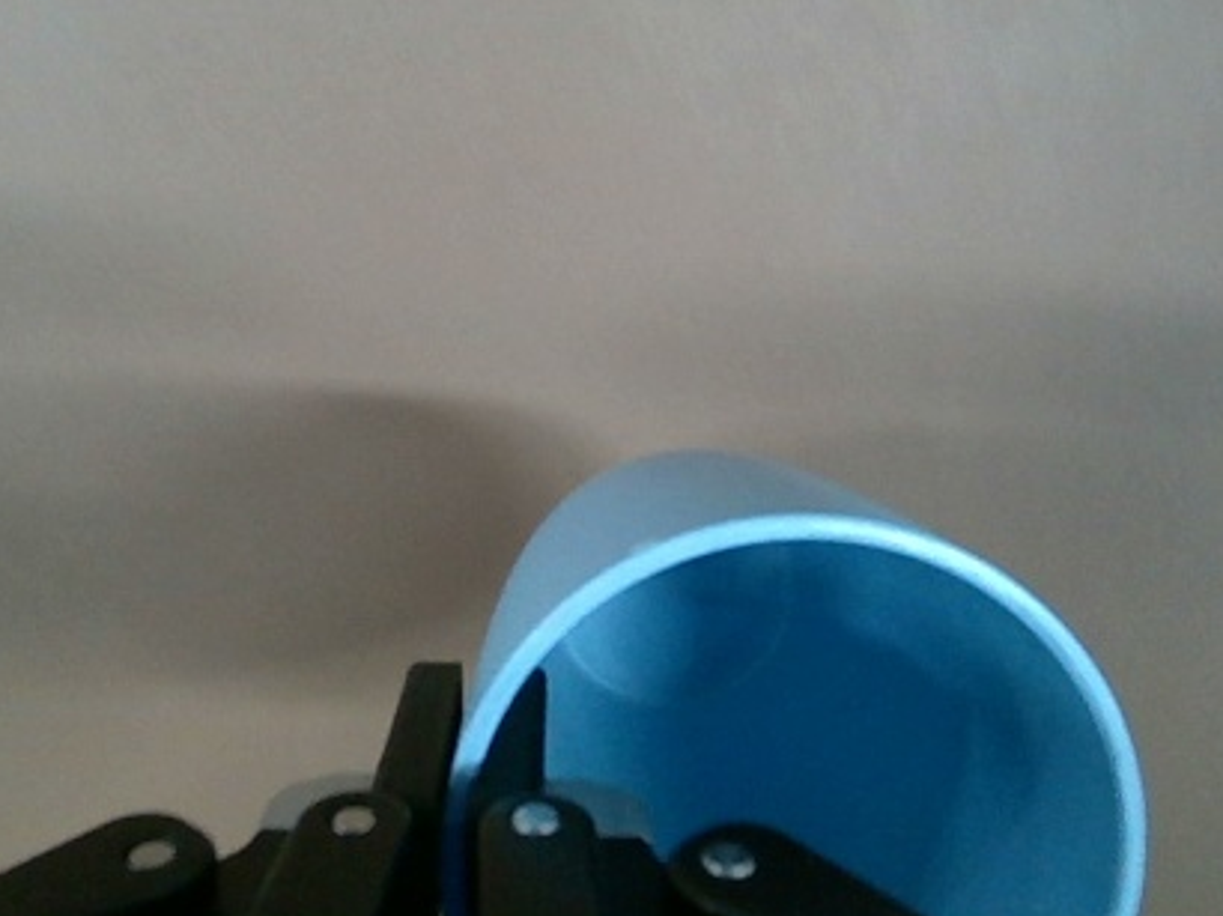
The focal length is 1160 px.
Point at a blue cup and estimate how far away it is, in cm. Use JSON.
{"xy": [765, 654], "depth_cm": 22.6}
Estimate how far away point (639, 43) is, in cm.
26.6
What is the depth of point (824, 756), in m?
0.197
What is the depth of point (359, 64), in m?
0.262
